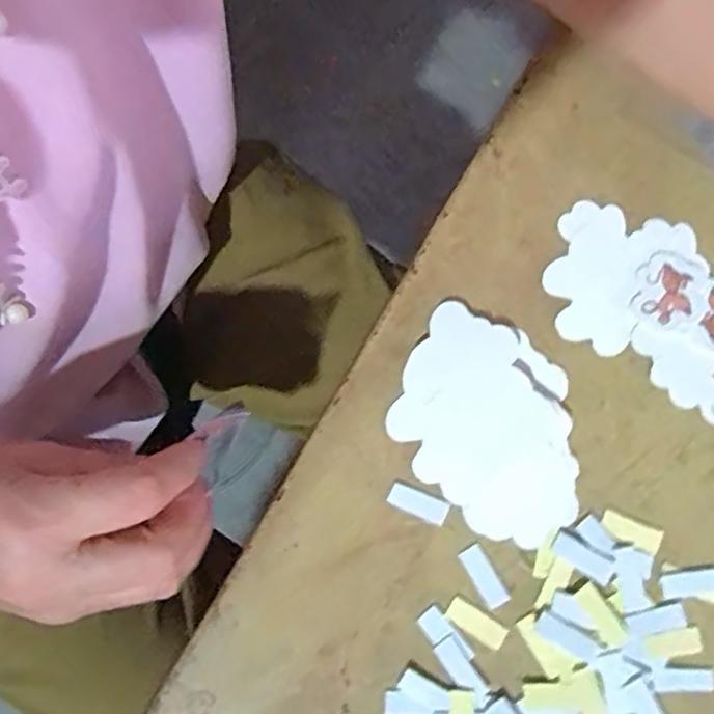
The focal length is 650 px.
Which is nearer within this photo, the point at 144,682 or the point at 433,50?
the point at 144,682

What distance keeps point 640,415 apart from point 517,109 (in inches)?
6.75

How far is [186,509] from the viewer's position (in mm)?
272

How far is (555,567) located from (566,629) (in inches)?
1.05

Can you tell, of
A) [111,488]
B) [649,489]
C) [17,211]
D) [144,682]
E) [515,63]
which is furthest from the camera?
[515,63]

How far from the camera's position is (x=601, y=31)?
0.930 ft

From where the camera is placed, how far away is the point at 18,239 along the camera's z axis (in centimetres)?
28.9

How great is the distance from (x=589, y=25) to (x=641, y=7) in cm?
2.5

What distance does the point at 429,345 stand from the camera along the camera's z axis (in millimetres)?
316

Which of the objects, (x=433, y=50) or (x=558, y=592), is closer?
(x=558, y=592)

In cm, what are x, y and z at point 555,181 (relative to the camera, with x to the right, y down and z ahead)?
(10.4, -9.2, 34.0)

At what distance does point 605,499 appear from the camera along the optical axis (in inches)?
12.16

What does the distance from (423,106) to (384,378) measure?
0.977 m

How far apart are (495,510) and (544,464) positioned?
3.2cm

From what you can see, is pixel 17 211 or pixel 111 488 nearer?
pixel 111 488

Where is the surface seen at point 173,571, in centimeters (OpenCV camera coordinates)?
(-7.5, 8.7, 26.4)

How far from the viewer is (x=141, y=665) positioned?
396mm

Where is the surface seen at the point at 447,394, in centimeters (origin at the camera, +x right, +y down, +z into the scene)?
(4.4, 1.8, 31.3)

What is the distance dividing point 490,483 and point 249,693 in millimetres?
143

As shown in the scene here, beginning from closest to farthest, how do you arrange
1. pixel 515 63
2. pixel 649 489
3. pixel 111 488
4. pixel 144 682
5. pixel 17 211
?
pixel 111 488 < pixel 17 211 < pixel 649 489 < pixel 144 682 < pixel 515 63

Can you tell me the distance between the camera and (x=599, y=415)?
317 mm

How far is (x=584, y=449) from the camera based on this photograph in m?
0.314

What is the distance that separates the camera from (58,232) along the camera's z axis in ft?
0.993
